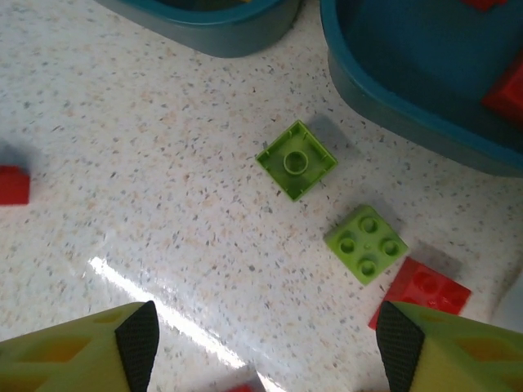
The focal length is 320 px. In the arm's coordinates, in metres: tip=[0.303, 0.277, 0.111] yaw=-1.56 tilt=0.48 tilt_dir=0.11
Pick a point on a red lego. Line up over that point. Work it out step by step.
Red lego: pixel (418, 285)
Spot straight below the gripper: (275, 259)
Error right in the picture ~ 0.076 m
Error up in the picture ~ -0.011 m
Picture right, in the arm's axes = (cos(yaw), sin(yaw)) = (cos(-1.56), sin(-1.56)) = (0.011, -1.000)
Picture up, in the arm's axes = (-sin(yaw), cos(yaw)) = (1.000, 0.011)
Move = error right * picture right + error up * picture up = 0.076 * (0.011, -1.000) + (-0.011) * (1.000, 0.011) = (-0.010, -0.076) m
New position = tip + move = (0.303, 0.277) + (-0.010, -0.076) = (0.293, 0.201) m
Distance to move = sqrt((-0.010)**2 + (-0.076)**2) = 0.077 m
Already lined up (within 0.02 m)? 0.077 >= 0.02, so no
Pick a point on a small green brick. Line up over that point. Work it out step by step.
Small green brick: pixel (364, 241)
Spot straight below the gripper: (275, 259)
Error right in the picture ~ 0.047 m
Error up in the picture ~ 0.013 m
Picture right, in the arm's axes = (cos(yaw), sin(yaw)) = (cos(-1.56), sin(-1.56)) = (0.011, -1.000)
Picture up, in the arm's axes = (-sin(yaw), cos(yaw)) = (1.000, 0.011)
Move = error right * picture right + error up * picture up = 0.047 * (0.011, -1.000) + 0.013 * (1.000, 0.011) = (0.014, -0.047) m
New position = tip + move = (0.303, 0.277) + (0.014, -0.047) = (0.317, 0.230) m
Distance to move = sqrt(0.014**2 + (-0.047)**2) = 0.049 m
Already lined up (within 0.02 m)? 0.049 >= 0.02, so no
